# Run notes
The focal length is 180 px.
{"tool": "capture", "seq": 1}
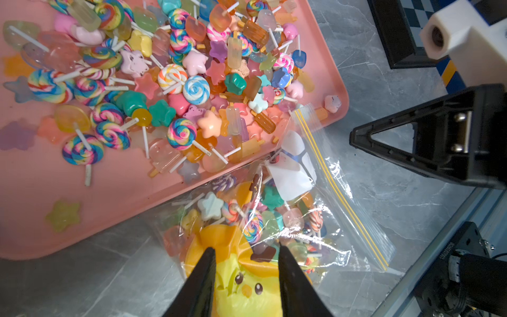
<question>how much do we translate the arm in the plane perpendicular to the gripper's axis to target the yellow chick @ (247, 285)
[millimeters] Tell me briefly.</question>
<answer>The offset is 1 millimeter left and 45 millimeters down.</answer>
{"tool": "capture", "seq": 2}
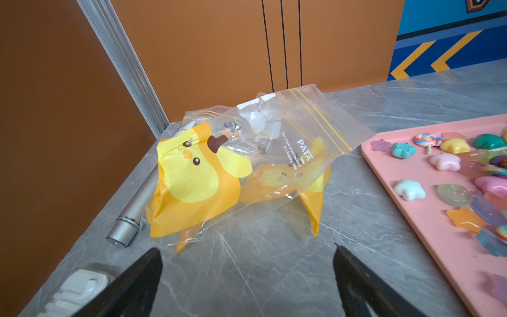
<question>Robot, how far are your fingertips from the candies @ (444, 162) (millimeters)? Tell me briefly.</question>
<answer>242 millimeters from the fingertips.</answer>
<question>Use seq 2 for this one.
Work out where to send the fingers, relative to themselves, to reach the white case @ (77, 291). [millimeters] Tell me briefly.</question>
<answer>Travel 168 millimeters left, 102 millimeters down and 37 millimeters forward.</answer>
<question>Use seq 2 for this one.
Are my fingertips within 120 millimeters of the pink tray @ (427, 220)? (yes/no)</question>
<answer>No</answer>
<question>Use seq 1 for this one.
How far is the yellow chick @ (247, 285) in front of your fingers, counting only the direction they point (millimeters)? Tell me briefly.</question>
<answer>About 11 millimeters, forward only.</answer>
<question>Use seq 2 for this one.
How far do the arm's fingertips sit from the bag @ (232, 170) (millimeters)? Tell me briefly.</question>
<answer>About 101 millimeters.</answer>
